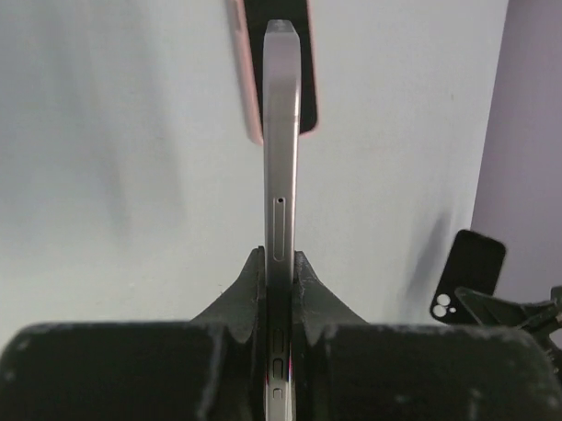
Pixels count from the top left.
How far from the camera would you say the phone at pixel (x=281, y=176) is?
9.1 centimeters
What depth does the camera see the point at (x=212, y=349) at?
3.7 centimeters
is the point at (x=103, y=164) closer than 38 centimeters to the camera
Answer yes or no.
yes
What's the distance from my viewpoint to the point at (x=73, y=283)?
22.5 centimeters
How much is the distance from the point at (x=212, y=349) to the phone at pixel (x=281, y=176)?
5.9 centimeters
I'd like the distance from the camera to the point at (x=198, y=200).
27.4 centimeters
distance from camera to the point at (x=434, y=65)?
47.7 centimeters
Estimate the camera's range to the point at (x=472, y=251).
58.8 centimeters
